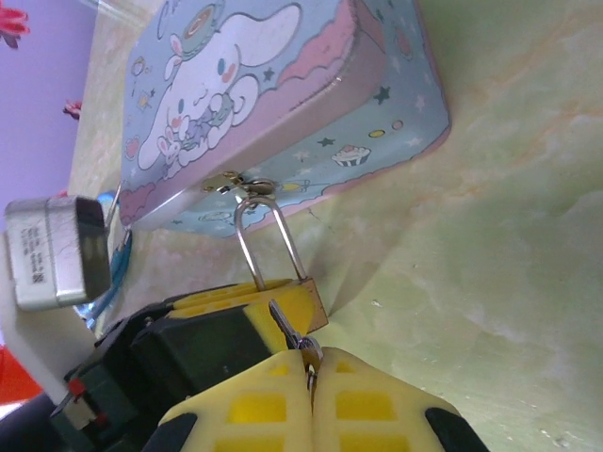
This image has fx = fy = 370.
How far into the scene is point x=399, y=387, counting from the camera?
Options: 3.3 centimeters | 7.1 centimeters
7.1 centimeters
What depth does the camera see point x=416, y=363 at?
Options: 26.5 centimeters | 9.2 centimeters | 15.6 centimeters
15.6 centimeters
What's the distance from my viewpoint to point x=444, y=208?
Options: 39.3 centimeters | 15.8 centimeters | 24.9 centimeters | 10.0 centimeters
15.8 centimeters
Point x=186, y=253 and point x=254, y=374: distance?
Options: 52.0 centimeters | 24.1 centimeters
24.1 centimeters
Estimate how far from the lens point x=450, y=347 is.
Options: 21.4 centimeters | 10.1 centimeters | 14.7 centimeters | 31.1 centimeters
14.7 centimeters
